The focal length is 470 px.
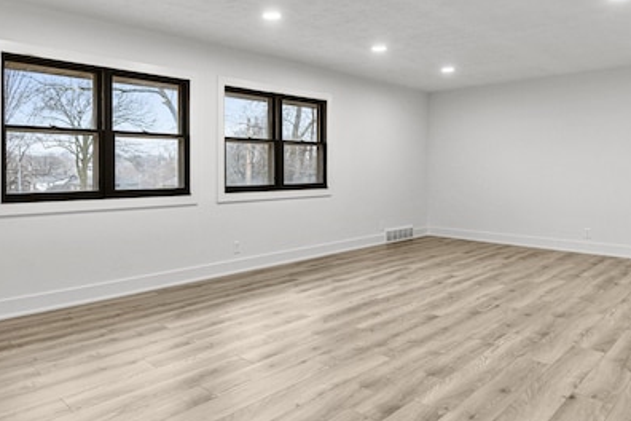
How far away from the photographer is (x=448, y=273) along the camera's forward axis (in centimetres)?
549

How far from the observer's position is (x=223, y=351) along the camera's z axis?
3.14m

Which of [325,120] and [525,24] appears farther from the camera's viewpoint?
[325,120]

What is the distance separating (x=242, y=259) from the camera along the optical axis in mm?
5504

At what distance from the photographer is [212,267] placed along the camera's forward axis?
5.20m

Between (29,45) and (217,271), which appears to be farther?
(217,271)

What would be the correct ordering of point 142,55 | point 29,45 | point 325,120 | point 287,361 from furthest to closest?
point 325,120, point 142,55, point 29,45, point 287,361

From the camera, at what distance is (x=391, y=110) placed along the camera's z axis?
765cm

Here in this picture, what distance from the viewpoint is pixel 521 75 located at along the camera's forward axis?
696cm

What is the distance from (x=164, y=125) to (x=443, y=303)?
10.7 feet

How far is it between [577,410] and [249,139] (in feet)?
14.0

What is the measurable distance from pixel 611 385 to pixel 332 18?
3463mm

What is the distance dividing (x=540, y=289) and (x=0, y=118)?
5155 mm

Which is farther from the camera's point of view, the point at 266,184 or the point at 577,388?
the point at 266,184

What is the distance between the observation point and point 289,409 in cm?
243

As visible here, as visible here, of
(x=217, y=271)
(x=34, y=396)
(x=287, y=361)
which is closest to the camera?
(x=34, y=396)

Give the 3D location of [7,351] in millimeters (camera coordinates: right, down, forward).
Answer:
(-2053, 928, 3103)

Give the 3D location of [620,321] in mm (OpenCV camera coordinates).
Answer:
(2395, 856, 3856)

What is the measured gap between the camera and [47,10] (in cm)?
381

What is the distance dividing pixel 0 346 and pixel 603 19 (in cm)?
567

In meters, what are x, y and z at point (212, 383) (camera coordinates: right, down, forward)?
(-0.58, 0.96, 2.69)

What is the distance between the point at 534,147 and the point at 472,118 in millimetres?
1132

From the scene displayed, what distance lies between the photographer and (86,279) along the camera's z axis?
4.21 meters
